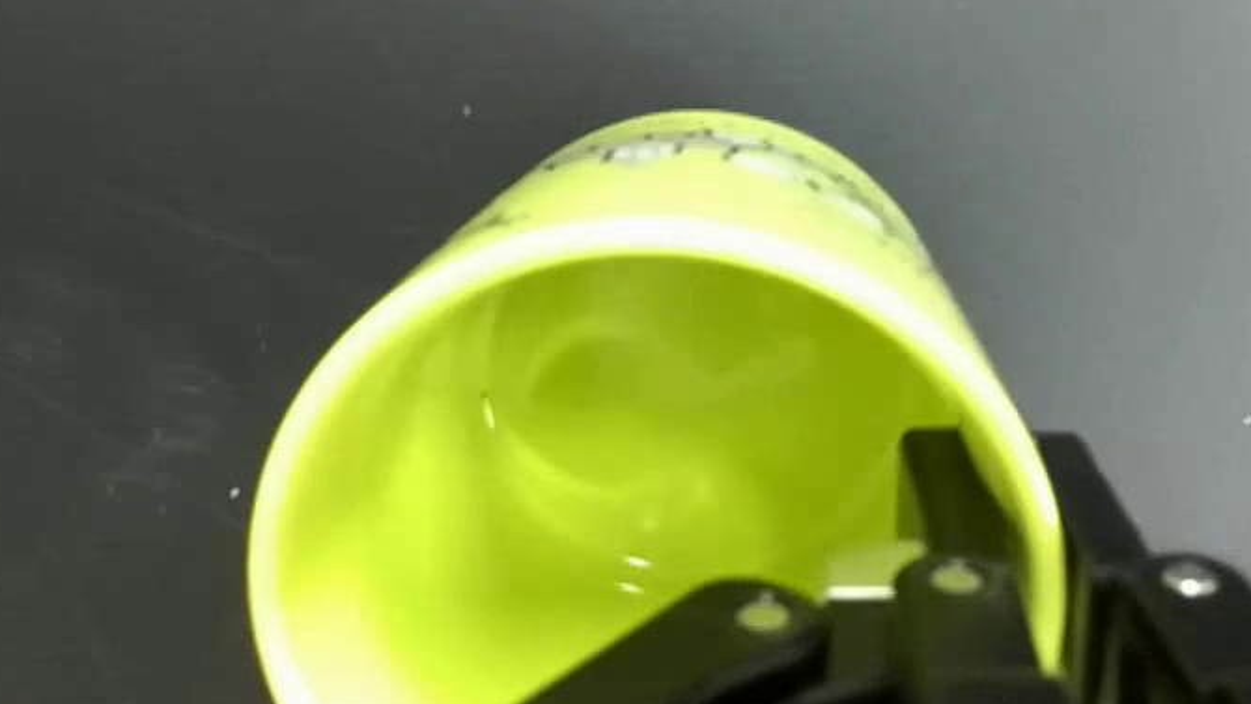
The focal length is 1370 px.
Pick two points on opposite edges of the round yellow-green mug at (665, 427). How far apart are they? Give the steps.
Actual size ≈ 7.9 cm
Edge pixels: (252, 514), (987, 361)
Apparent size = √((987 - 252)² + (514 - 361)²) = 751 px
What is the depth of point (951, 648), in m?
0.115
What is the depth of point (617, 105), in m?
0.254
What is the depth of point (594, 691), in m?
0.110
